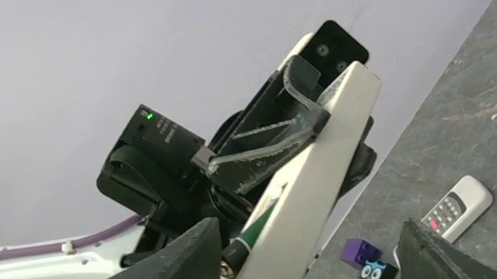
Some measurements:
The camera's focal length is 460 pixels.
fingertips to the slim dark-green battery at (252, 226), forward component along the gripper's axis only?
~0.9 cm
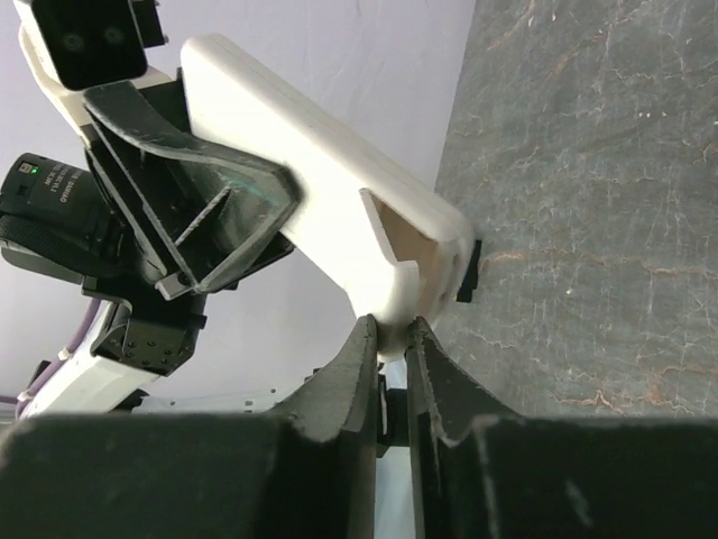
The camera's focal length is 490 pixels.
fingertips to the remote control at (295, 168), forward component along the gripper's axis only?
~4.5 cm
